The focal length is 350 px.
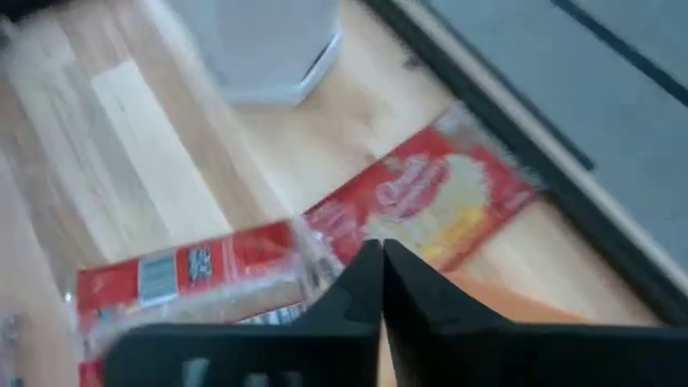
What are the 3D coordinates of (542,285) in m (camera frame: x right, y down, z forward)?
(0.137, 0.062, 0.240)

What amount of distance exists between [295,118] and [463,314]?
0.945ft

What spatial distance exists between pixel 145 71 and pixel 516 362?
40.8cm

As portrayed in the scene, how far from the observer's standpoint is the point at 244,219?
284mm

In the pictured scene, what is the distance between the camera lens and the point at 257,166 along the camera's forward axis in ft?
1.01

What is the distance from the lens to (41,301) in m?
0.26

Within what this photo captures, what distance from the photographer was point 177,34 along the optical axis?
370mm

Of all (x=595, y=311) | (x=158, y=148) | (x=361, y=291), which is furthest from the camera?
(x=158, y=148)

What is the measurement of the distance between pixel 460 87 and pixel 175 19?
312 millimetres

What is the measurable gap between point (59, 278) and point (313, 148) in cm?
22.5

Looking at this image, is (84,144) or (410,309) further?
(84,144)

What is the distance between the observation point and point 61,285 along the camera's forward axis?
265mm

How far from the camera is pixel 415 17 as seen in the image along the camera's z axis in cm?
36.7

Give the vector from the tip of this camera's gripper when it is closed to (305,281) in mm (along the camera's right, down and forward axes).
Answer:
(-39, 44, 144)

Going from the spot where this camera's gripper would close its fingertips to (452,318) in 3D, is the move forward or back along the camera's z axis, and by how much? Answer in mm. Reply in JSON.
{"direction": "back", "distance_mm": 48}

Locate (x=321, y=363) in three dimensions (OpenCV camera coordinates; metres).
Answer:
(-0.002, 0.017, 0.034)

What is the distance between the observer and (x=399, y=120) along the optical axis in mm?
326

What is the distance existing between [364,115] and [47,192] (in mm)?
286

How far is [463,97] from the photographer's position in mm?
334

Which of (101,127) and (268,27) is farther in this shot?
(101,127)

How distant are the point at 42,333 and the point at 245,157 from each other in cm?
19.7

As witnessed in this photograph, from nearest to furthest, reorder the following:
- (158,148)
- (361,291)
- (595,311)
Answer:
(361,291) → (595,311) → (158,148)

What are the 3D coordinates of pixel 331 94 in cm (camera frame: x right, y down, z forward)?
(-1.2, -9.8, 33.7)

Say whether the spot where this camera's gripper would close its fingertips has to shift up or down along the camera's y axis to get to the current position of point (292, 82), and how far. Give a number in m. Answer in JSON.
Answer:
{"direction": "up", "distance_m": 0.114}

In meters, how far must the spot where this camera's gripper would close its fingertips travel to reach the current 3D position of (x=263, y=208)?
0.20

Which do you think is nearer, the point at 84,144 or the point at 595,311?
the point at 595,311

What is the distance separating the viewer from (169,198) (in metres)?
0.30
